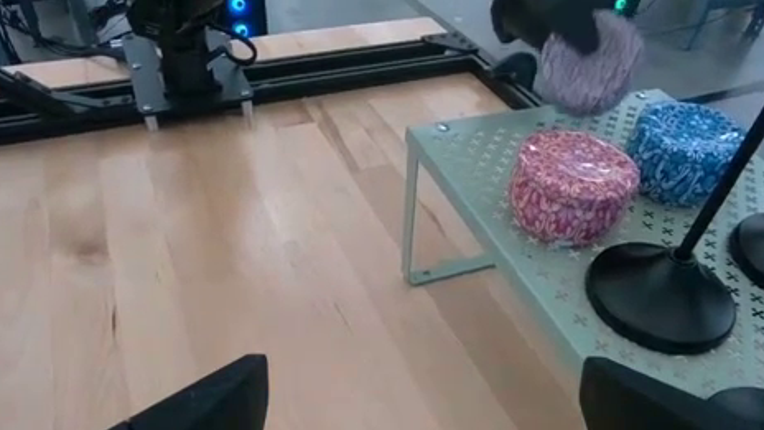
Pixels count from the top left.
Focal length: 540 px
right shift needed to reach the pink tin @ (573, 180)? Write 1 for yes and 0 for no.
1
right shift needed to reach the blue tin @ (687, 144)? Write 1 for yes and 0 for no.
1
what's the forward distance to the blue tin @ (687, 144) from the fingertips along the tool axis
About 8.1 inches.
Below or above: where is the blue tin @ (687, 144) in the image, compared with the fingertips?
Above.
